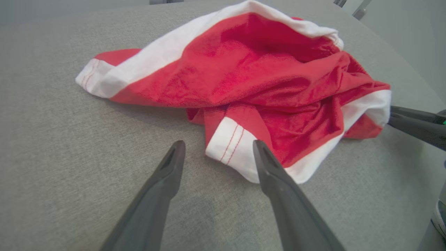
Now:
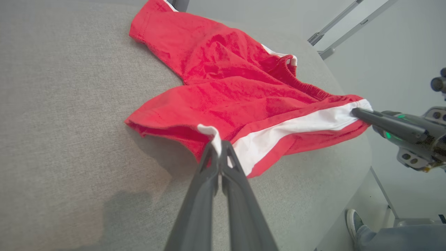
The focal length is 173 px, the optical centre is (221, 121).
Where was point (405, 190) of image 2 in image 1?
out of view
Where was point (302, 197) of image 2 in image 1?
[372, 203]
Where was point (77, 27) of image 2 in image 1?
[36, 39]
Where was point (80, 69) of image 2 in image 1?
[30, 82]
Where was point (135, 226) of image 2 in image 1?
out of view
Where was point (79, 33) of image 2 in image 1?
[36, 45]
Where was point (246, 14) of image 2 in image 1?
out of view
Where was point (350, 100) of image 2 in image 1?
moved
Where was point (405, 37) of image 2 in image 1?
out of view
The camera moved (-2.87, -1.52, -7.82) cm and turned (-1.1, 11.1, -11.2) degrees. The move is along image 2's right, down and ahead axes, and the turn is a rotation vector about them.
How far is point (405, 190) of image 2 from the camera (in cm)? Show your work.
Match in image 1: out of view, so can't triangulate
Depth ≈ 91.4 cm
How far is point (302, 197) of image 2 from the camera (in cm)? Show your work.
Match in image 1: (372, 203)
Lens distortion: too large to triangulate
Depth ≈ 28.2 cm
